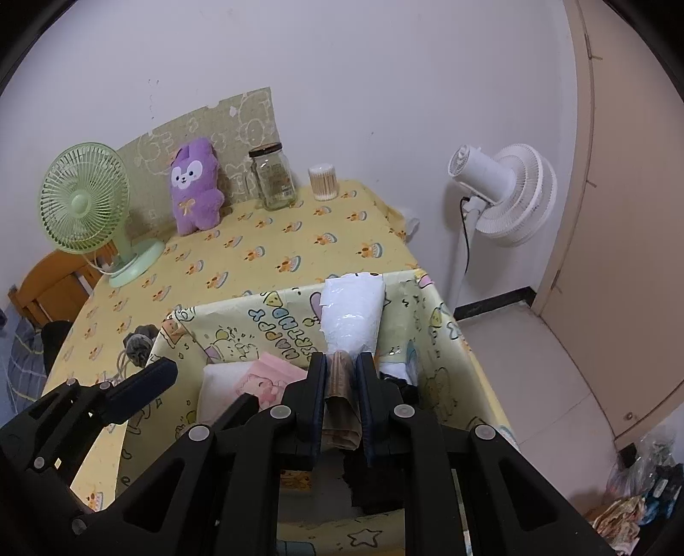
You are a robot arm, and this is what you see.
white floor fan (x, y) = [505, 193]
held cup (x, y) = held cup not found
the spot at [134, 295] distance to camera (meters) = 0.388
